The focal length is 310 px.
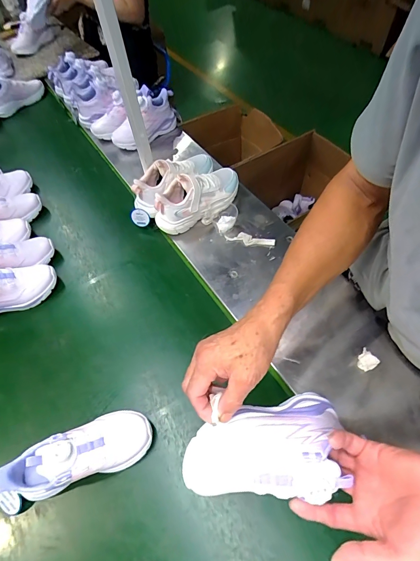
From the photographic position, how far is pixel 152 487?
0.501 meters

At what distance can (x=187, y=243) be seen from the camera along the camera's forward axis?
740 millimetres

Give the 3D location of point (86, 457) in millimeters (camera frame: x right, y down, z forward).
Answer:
(-186, 265, 469)

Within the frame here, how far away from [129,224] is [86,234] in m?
0.115

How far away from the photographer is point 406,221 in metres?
0.301

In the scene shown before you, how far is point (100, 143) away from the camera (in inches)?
39.83

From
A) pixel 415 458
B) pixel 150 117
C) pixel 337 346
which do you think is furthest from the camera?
pixel 150 117

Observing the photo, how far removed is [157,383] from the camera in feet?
1.970

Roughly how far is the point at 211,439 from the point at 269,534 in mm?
237

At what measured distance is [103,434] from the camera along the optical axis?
1.632 ft

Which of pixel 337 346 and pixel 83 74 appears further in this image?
pixel 83 74

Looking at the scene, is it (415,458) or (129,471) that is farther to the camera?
(129,471)

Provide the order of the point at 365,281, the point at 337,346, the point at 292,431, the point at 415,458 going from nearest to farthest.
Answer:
the point at 415,458
the point at 292,431
the point at 365,281
the point at 337,346

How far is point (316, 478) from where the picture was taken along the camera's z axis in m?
0.330

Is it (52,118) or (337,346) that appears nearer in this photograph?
(337,346)

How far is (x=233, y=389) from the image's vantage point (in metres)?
0.342

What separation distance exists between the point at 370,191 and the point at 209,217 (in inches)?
16.77

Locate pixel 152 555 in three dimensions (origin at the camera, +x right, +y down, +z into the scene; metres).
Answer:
(-0.084, 0.400, 0.456)

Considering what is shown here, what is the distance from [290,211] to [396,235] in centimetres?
123.3

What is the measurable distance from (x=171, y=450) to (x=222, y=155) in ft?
4.709

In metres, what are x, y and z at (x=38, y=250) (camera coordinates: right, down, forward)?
(-0.416, -0.074, 0.761)

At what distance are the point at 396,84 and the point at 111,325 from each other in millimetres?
594

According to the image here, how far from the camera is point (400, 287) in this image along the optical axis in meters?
0.334
